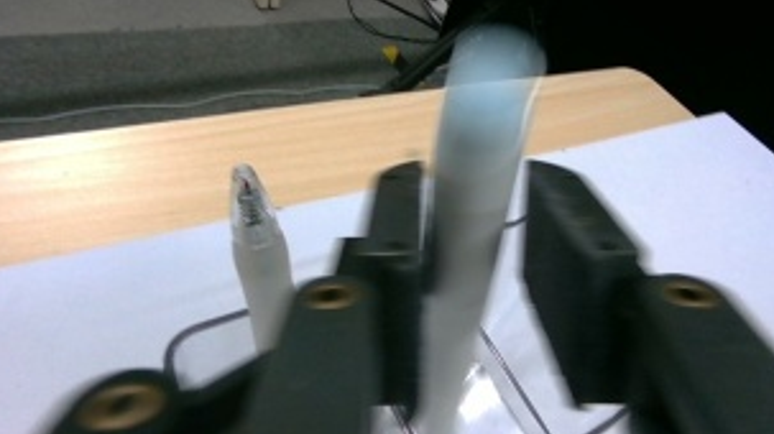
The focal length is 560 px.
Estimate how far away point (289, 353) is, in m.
0.06
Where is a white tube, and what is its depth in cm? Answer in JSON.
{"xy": [486, 154], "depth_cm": 8.3}
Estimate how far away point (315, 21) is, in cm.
165.3
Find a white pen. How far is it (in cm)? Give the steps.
Position in the image: (261, 254)
Opposite edges: (236, 261), (286, 248)
Span in pixels = √((286 − 236)² + (261 − 248)²) = 52 px
Physical span ≈ 1.0 cm
Depth = focal length × physical span ÷ span in pixels = 560 × 1.0 ÷ 52 = 10.8 cm
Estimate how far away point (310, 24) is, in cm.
163.7
